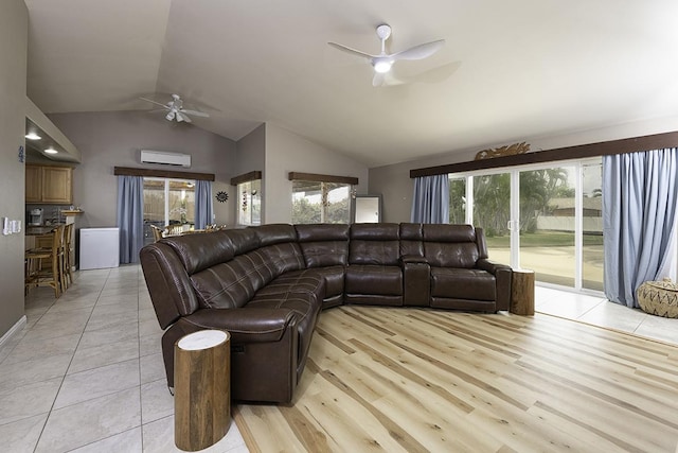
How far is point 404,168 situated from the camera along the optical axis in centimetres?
661

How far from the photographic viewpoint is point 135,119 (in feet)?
21.5

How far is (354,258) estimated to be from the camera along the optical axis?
4.11 metres

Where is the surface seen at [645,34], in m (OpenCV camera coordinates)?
(2.61, -1.63, 2.52)

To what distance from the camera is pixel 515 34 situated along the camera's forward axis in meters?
2.77

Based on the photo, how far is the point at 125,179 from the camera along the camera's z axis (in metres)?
6.41

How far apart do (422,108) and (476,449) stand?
4.13m

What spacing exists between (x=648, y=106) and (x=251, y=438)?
5.10 m

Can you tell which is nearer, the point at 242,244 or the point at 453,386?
the point at 453,386

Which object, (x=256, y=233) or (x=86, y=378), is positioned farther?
(x=256, y=233)

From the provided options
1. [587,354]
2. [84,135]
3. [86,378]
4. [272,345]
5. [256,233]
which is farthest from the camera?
[84,135]

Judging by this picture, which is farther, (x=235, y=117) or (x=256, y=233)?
(x=235, y=117)

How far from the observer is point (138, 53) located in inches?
164

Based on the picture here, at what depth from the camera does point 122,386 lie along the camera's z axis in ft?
6.31

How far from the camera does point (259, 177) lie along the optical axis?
632cm

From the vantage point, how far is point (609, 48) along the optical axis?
8.91 feet

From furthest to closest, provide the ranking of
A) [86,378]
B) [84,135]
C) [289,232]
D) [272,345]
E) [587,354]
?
[84,135] > [289,232] > [587,354] > [86,378] > [272,345]

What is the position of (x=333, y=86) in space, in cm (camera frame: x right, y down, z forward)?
(-8, -202, 426)

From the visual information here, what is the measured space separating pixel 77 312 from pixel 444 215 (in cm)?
564

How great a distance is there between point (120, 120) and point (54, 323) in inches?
202

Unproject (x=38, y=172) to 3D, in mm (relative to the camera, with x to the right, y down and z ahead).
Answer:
(-5504, -990, 5418)

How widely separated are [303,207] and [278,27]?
13.2 ft

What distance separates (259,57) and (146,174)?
14.2 ft
